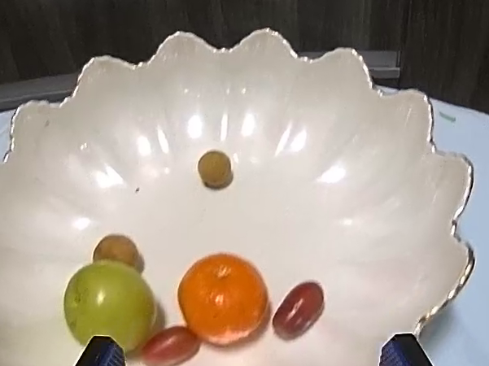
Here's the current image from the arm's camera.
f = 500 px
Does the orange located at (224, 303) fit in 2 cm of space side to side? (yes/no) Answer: No.
